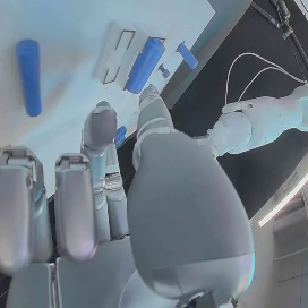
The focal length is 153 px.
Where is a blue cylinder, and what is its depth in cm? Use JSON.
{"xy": [28, 77], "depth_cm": 8.1}
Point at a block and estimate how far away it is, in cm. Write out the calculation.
Position in the image: (144, 63)
Endpoints: (129, 91), (159, 39)
Size in pixels = sqrt((159 - 129)^2 + (91 - 39)^2) = 60 px
True size ≈ 6.3 cm
Depth = focal length * true size / size in pixels = 153 * 6.3 / 60 = 16.1 cm
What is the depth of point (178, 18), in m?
0.186
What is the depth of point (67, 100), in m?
0.154
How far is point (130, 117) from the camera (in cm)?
37.8
